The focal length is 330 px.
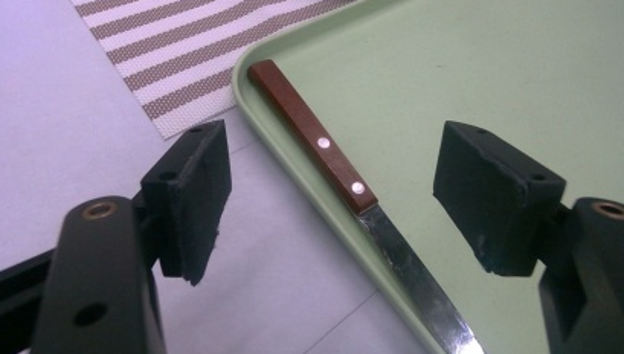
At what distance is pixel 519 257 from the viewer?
0.268 ft

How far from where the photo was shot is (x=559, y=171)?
173 mm

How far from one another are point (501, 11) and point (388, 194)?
174 millimetres

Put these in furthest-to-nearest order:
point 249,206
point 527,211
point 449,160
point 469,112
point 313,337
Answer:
point 469,112, point 249,206, point 313,337, point 449,160, point 527,211

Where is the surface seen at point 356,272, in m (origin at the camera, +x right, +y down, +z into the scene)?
(0.019, 0.041, 0.144)

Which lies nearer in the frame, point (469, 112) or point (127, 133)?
point (127, 133)

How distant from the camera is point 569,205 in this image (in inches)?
6.49

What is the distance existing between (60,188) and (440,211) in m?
0.17

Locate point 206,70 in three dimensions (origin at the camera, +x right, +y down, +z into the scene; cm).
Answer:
(-5.9, -6.0, 18.6)

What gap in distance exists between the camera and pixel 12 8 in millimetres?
193

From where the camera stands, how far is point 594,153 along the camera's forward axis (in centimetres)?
18.1

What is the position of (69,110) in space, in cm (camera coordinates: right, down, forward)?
(-12.2, -3.3, 16.5)

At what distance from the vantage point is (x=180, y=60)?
187 millimetres

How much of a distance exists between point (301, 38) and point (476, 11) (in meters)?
0.13

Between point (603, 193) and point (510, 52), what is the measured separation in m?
0.10

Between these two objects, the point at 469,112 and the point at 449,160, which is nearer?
the point at 449,160

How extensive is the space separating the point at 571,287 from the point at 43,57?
0.24m

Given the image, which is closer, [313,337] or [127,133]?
[313,337]

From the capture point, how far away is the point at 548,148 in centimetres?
17.9

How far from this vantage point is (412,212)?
156mm

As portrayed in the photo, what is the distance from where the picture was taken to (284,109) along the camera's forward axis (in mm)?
164

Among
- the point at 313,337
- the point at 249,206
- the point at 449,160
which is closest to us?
the point at 449,160

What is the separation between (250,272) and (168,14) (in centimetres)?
16.7
